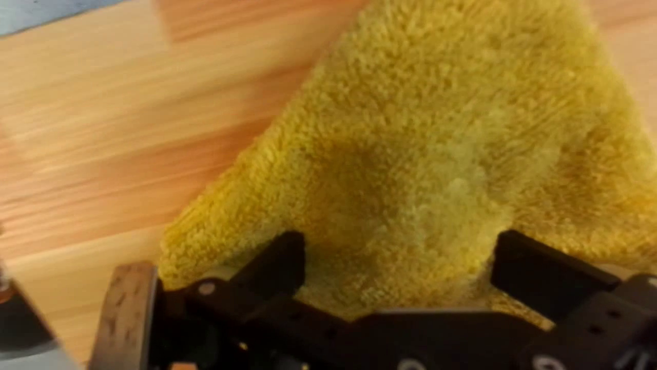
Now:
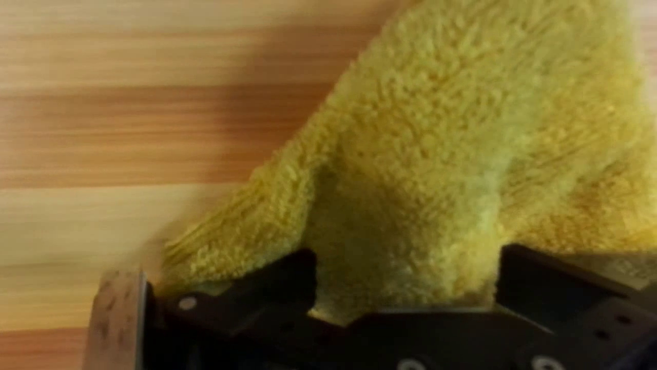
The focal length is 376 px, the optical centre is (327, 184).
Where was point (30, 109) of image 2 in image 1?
[221, 147]
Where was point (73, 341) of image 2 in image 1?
hidden
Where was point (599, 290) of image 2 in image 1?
on the gripper
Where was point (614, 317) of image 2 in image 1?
on the gripper
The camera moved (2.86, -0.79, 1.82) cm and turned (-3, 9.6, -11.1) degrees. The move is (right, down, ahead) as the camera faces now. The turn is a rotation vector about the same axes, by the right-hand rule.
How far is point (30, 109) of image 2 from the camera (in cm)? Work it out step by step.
Match in image 1: (221, 147)
Lens distortion: small
Corrected for the turn = (221, 147) rotated by (3, -9.6, 11.1) degrees = (160, 97)
Parallax in x = 160 - 30 = 130 px
Pixels from centre = 160 - 327 = -167 px
Depth = (focal length · move right - pixels from centre · move ahead) / parallax = (376 · 2.86 - (-167) · 1.82) / 130 = (1075.36 - (-303.94)) / 130 = 1379.3 / 130 = 10.6 cm
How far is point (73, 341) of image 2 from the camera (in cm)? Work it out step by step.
Match in image 1: hidden, so can't triangulate
Estimated depth ≈ 14.6 cm
